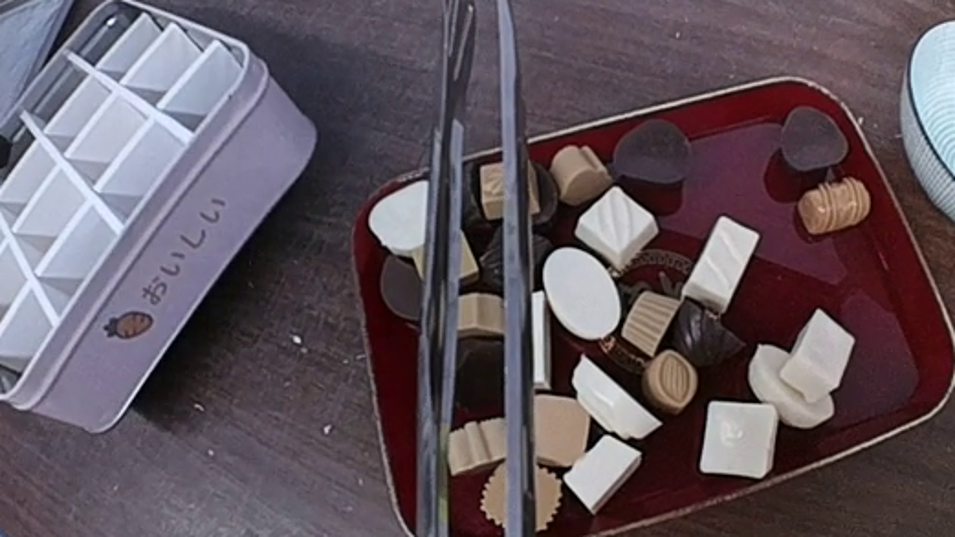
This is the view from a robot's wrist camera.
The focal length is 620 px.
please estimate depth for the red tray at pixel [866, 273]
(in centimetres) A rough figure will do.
24 cm, roughly.
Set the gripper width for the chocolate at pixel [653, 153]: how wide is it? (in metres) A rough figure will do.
I'd say 0.03 m.
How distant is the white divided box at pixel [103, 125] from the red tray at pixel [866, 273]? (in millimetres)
I'd say 364 mm.
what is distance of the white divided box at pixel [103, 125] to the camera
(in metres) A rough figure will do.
The white divided box at pixel [103, 125] sits about 0.27 m away.
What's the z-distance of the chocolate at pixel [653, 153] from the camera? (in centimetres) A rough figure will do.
26 cm or so.
